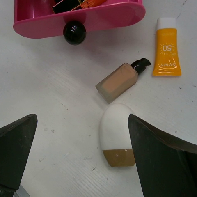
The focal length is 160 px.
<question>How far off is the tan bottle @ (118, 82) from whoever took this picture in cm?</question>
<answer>26.6cm.</answer>
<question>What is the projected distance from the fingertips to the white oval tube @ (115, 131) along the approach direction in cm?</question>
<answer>3.9cm.</answer>
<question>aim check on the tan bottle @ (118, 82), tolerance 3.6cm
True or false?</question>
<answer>False.</answer>
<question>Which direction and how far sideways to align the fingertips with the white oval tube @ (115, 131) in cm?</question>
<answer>4.7cm to the right.</answer>
